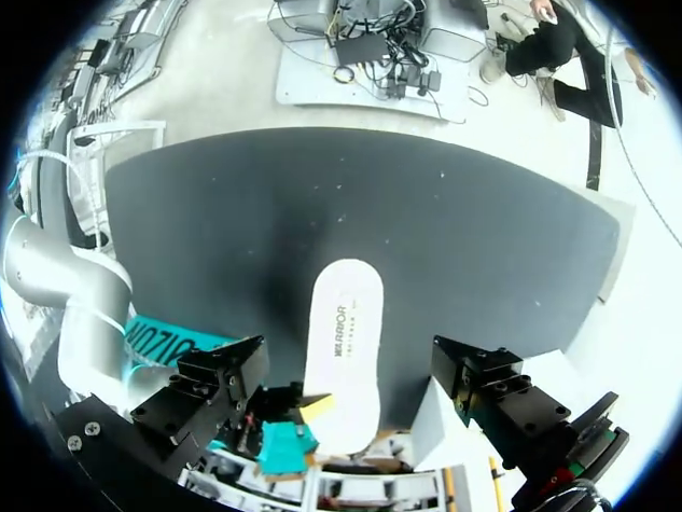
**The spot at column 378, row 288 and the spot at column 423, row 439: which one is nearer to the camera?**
The spot at column 378, row 288.

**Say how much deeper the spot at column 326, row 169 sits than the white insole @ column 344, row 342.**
4.9 centimetres.

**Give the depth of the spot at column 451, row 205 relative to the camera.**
25.4 centimetres.

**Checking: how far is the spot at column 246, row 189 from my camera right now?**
27.3 centimetres.

